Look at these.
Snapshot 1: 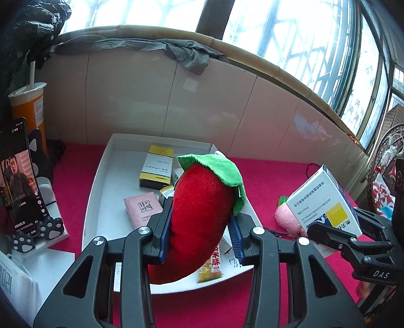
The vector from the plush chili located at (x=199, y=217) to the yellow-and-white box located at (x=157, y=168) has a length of 0.22 metres.
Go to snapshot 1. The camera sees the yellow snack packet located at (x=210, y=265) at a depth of 0.17 metres.
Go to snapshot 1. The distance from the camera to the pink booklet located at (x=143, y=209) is 0.20 metres.
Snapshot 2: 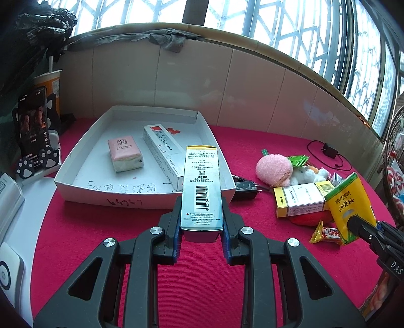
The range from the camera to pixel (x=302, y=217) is 0.20 metres.
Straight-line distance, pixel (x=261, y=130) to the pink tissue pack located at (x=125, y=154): 0.46 metres.
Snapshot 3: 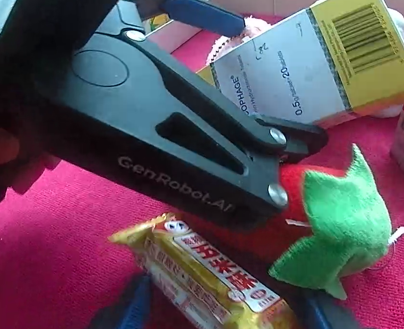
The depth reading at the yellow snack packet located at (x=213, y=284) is 0.09 metres.
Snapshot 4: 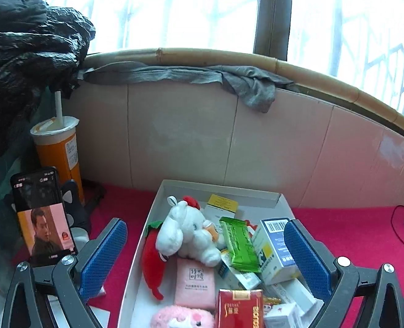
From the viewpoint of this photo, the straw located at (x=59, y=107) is 0.25 metres away.
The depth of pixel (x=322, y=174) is 0.37 metres.
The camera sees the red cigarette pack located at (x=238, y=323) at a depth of 0.14 metres.
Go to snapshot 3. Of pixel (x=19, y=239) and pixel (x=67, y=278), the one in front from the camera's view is pixel (x=67, y=278).
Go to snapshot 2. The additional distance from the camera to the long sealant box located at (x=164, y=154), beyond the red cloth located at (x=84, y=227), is 0.10 metres.
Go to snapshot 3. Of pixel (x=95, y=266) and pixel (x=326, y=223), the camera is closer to pixel (x=326, y=223).
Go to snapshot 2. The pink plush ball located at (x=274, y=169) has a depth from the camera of 0.25 metres.
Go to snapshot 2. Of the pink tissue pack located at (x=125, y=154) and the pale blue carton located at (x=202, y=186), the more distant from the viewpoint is the pink tissue pack.
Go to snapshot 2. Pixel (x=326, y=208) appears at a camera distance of 0.18 metres.
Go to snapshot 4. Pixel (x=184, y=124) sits 0.33 metres from the camera.
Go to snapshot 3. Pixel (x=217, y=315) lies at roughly 0.09 metres from the camera.
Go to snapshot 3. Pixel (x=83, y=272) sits 0.14 metres from the camera.
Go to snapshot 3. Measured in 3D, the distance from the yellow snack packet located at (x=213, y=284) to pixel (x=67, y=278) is 0.09 metres.
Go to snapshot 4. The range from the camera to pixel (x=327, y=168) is 0.36 metres.
